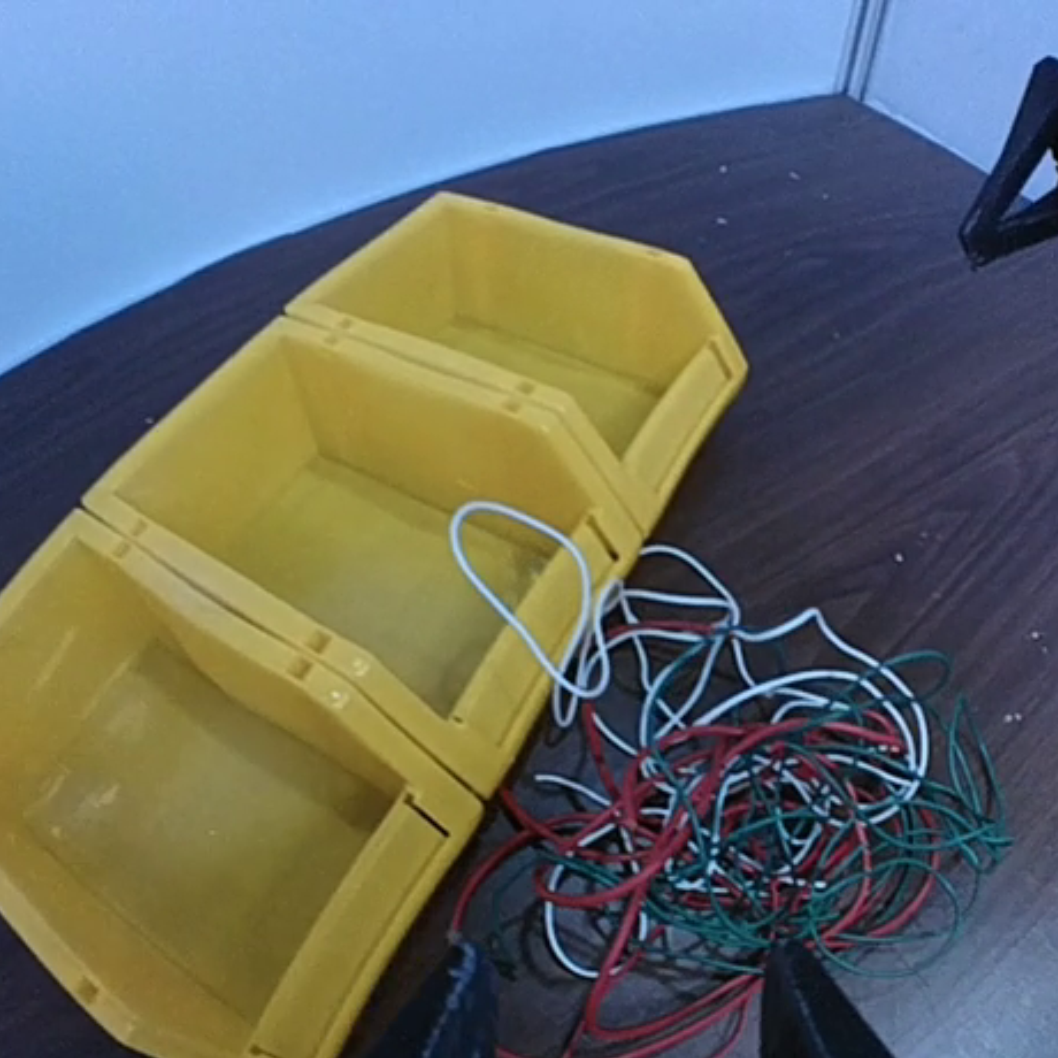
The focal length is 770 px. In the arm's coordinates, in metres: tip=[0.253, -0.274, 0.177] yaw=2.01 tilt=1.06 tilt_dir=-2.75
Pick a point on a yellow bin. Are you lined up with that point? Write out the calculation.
Yellow bin: at (203, 829)
Spot straight below the gripper: (588, 1029)
Gap right in the image ≈ -0.146 m
Gap up in the image ≈ 0.058 m
Image right, in the arm's axes = (cos(yaw), sin(yaw)) = (cos(2.01), sin(2.01)) = (-0.425, 0.905)
Image up, in the arm's axes = (-sin(yaw), cos(yaw)) = (-0.905, -0.425)
Move = gap right × image right + gap up × image up = -0.146 × (-0.425, 0.905) + 0.058 × (-0.905, -0.425) = (0.010, -0.157) m
Target = tip + move = (0.253, -0.274) + (0.010, -0.157) = (0.263, -0.431) m
Distance to move = √(0.010² + (-0.157)²) = 0.157 m
Lined up (within 0.02 m)? 0.157 ≥ 0.02, so no
